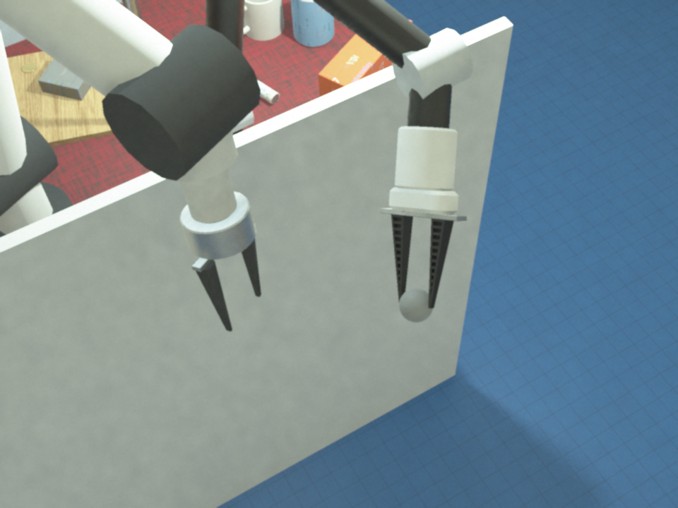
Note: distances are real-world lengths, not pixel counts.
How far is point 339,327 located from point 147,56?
2.717 feet

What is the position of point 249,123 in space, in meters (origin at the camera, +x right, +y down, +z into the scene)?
(-0.135, -0.197, 1.405)

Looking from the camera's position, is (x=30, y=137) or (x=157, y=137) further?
(x=30, y=137)

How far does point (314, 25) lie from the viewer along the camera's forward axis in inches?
63.95

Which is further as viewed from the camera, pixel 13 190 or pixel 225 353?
pixel 225 353

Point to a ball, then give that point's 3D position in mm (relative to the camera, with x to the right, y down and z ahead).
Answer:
[415,305], at (88, 60, 1064)

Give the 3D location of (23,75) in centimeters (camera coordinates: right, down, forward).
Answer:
(-55.5, -31.4, 163.4)

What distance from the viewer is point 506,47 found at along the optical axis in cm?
129.1

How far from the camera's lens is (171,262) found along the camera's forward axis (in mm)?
1251

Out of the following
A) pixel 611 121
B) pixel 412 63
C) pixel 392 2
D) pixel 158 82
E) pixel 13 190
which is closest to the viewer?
pixel 158 82

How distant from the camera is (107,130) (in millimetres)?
1554

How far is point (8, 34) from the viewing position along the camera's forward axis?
2.090m

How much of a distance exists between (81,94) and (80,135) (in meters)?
0.084

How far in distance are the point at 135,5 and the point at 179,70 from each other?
0.801 m

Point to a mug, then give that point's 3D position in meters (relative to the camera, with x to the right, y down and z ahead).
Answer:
[263,19], at (-0.133, -0.416, 1.644)

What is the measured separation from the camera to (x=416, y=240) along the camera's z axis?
155.8 cm

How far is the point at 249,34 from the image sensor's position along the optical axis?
1683 millimetres

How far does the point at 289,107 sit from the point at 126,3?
0.347m

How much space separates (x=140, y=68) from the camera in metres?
0.900
